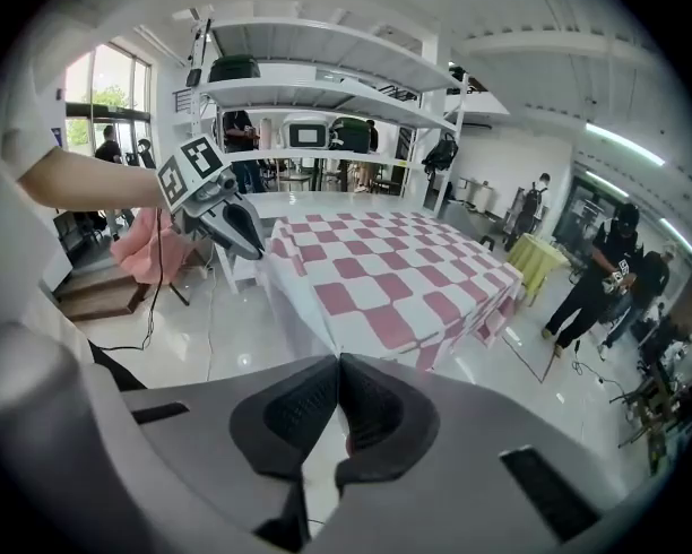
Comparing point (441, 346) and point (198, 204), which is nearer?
point (198, 204)

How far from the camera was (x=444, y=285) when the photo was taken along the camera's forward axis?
0.395 metres

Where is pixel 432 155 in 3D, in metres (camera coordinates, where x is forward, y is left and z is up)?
(1.253, -0.795, 1.095)

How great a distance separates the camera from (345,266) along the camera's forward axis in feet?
1.375

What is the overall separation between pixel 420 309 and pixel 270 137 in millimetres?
1550

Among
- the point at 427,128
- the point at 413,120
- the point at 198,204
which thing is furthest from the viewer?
the point at 427,128

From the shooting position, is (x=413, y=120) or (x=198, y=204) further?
(x=413, y=120)

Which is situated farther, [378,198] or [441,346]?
[378,198]

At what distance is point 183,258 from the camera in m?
1.110

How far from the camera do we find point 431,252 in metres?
0.525

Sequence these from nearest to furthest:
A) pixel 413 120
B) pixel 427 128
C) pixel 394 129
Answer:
1. pixel 413 120
2. pixel 427 128
3. pixel 394 129

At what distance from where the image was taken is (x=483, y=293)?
38.6 centimetres

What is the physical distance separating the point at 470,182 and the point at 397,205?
4.227m

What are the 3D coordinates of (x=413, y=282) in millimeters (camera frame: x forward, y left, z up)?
(394, -160, -13)

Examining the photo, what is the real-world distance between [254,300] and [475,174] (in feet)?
19.487

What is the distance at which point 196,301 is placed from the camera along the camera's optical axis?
1158 millimetres

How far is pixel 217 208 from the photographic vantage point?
205mm

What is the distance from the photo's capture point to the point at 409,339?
27.5cm

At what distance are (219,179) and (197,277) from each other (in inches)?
68.68

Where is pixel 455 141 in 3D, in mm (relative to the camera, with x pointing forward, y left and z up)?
(1106, -972, 1175)

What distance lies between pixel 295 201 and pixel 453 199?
5158mm

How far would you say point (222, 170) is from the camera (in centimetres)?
19.0

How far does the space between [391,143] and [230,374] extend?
465.2 cm
